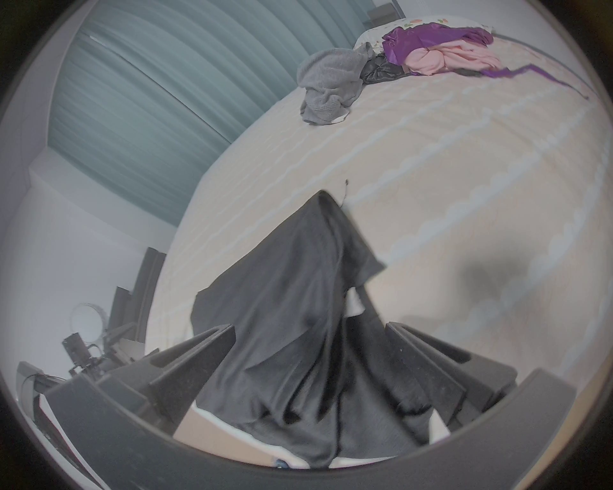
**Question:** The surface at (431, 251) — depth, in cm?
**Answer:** 10.9 cm.

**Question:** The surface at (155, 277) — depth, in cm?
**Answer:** 166.2 cm.

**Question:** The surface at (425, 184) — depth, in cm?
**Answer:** 13.0 cm.

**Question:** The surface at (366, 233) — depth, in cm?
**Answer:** 15.1 cm.

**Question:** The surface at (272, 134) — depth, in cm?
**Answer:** 48.6 cm.

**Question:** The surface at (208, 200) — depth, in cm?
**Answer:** 60.8 cm.

